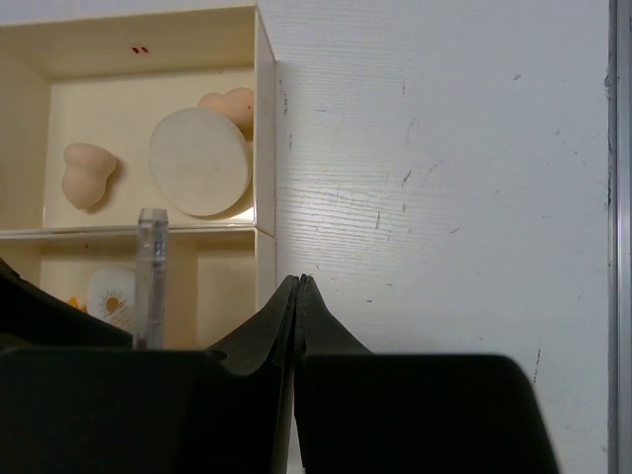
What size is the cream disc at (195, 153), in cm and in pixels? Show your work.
Real size ≈ 8.7 cm
Edge pixels: (174, 111), (224, 210)
Size in pixels = sqrt((224 - 174)^2 + (210 - 111)^2) = 111 px
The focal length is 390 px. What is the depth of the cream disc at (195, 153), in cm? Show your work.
Distance from the camera = focal length * real size / size in pixels = 390 * 8.7 / 111 = 30.6 cm
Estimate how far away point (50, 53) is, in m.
0.330
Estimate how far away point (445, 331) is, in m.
0.316
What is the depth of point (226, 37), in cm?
31.1
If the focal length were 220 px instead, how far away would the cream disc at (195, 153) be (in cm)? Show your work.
Distance from the camera = focal length * real size / size in pixels = 220 * 8.7 / 111 = 17.2 cm
